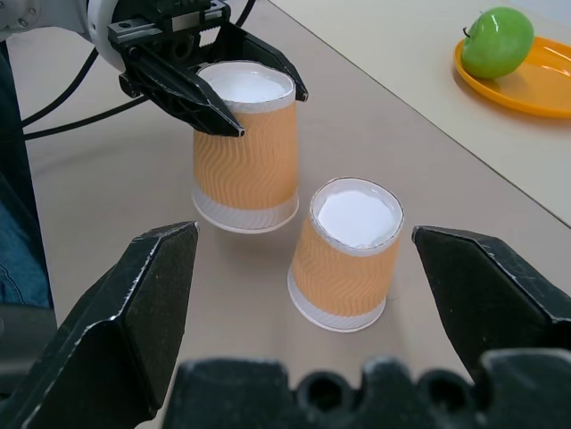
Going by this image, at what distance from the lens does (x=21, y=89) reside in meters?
0.379

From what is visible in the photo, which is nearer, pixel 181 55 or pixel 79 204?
pixel 181 55

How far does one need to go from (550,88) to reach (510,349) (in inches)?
19.76

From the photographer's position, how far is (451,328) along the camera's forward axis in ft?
0.276

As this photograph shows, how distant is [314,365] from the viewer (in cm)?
21.9

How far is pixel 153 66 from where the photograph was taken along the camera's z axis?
176 mm

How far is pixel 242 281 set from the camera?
0.835 feet

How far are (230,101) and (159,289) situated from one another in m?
0.131

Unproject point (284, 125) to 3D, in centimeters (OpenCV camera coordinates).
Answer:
(0.0, -4.8, 19.6)

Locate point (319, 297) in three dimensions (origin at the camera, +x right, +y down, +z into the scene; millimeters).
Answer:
(23, 53, 222)

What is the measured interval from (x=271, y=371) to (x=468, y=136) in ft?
1.310

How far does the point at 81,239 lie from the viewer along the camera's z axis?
269 mm

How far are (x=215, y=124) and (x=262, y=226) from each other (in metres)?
0.081

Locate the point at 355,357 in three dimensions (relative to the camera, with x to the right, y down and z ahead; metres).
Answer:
(0.045, 0.091, 0.223)

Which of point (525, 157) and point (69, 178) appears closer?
point (69, 178)

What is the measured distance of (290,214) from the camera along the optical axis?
24.3 centimetres

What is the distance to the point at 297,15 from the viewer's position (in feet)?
1.892

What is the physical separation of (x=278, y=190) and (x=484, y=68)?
356mm

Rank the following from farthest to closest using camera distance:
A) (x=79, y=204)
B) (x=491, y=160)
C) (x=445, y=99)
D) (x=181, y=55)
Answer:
(x=445, y=99) > (x=491, y=160) > (x=79, y=204) > (x=181, y=55)

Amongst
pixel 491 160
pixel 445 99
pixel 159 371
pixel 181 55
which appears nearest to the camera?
pixel 159 371

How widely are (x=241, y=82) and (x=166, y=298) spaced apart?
0.152 meters

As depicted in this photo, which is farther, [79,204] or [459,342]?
[79,204]

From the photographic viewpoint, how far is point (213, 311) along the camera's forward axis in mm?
239
